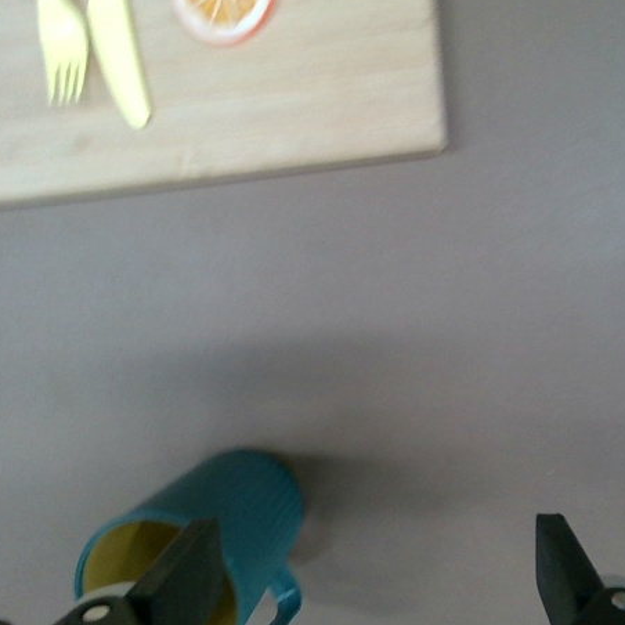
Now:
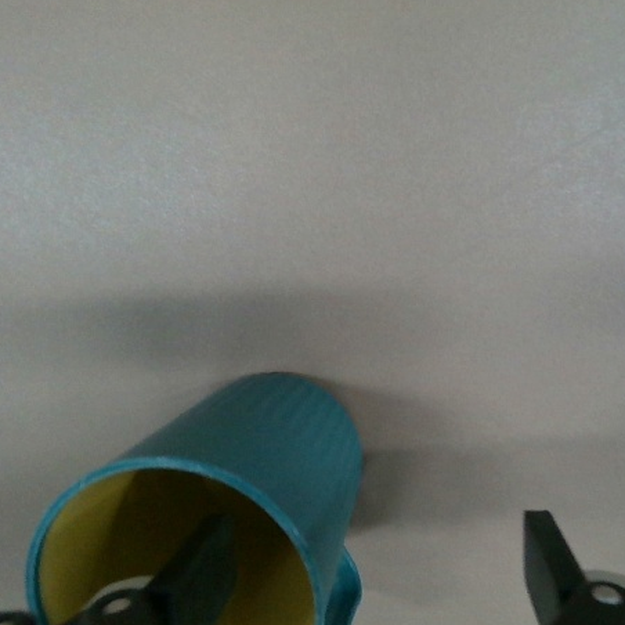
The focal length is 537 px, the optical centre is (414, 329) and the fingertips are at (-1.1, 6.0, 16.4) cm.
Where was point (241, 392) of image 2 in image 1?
[223, 463]
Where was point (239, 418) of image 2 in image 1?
[215, 484]
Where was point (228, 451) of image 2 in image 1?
[200, 507]
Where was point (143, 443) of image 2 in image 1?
[147, 500]
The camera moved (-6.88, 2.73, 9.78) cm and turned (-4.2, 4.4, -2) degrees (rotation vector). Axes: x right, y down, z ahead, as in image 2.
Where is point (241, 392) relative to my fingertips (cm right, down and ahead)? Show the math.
Match in image 1: (223, 463)
Lens distortion: small
With the camera's turn undone = (223, 463) rotated by (4.2, -4.4, 2) degrees = (174, 418)
Parallax in x = 174 - 241 = -67 px
Pixels from centre = 174 - 414 = -240 px
Depth = (focal length * move right - pixels from centre * move ahead) / parallax = (537 * (-6.88) - (-240) * 9.78) / (-67) = (-3694.56 - (-2347.2)) / (-67) = -1347.36 / (-67) = 20.1 cm
Right of the camera = (x - centre x) * depth / focal length = (241 - 414) * 20.1 / 537 = -6.5 cm
Down from the camera = (y - centre y) * depth / focal length = (392 - 329) * 20.1 / 537 = 2.4 cm
From the fingertips = (right, down, depth) - fingertips = (-6.5, 2.4, 20.1) - (-1.1, 6.0, 16.4) = (-5.4, -3.6, 3.7) cm
If I closed now, would that point be between the fingertips? no
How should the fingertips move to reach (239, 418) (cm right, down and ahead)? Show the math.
Match in image 1: (215, 484)
Lens distortion: small
With the camera's turn undone = (215, 484) rotated by (4.2, -4.4, 2) degrees = (166, 439)
Parallax in x = 166 - 239 = -73 px
Pixels from centre = 166 - 414 = -248 px
Depth = (focal length * move right - pixels from centre * move ahead) / parallax = (537 * (-6.88) - (-248) * 9.78) / (-73) = (-3694.56 - (-2425.44)) / (-73) = -1269.12 / (-73) = 17.4 cm
Right of the camera = (x - centre x) * depth / focal length = (239 - 414) * 17.4 / 537 = -5.7 cm
Down from the camera = (y - centre y) * depth / focal length = (418 - 329) * 17.4 / 537 = 2.9 cm
From the fingertips = (right, down, depth) - fingertips = (-5.7, 2.9, 17.4) - (-1.1, 6.0, 16.4) = (-4.6, -3.1, 1.0) cm
If I closed now, would that point be between the fingertips? no
